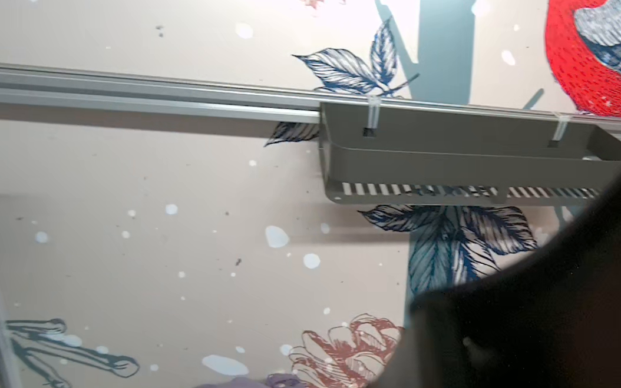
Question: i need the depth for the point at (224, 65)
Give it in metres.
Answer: 0.542 metres

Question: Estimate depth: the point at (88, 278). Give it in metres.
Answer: 0.586 metres

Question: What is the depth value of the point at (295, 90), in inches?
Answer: 21.1 inches

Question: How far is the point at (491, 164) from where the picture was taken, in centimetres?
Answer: 40.7 centimetres

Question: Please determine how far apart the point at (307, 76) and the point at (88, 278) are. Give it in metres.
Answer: 0.376 metres

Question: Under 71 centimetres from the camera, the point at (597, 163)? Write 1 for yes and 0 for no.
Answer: 1

